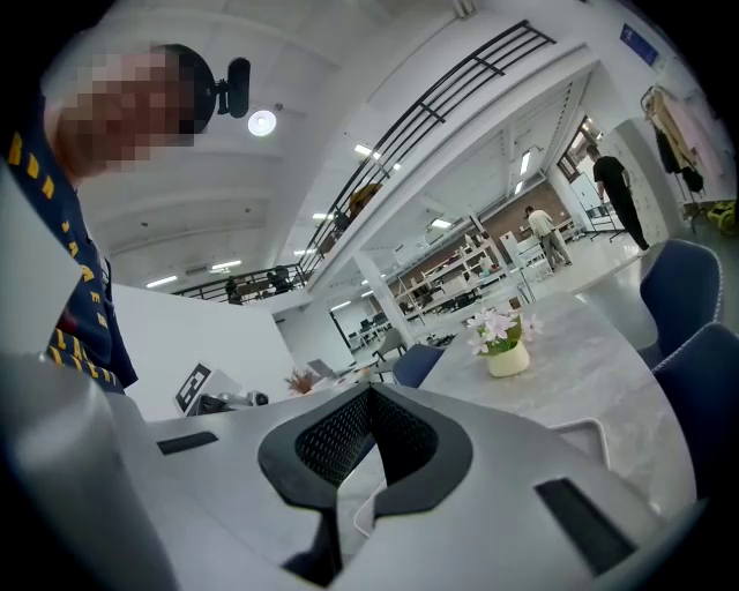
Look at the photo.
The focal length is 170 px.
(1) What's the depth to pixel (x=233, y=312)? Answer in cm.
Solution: ~237.1 cm.
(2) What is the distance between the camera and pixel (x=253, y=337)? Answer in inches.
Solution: ~95.5 in.
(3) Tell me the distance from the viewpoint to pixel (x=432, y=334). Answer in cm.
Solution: ~346.1 cm.
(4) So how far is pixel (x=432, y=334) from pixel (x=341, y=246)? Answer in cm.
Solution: ~262.6 cm.
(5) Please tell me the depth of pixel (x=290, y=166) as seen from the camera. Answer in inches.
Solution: ~153.9 in.
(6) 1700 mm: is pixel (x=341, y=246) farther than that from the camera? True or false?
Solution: True.
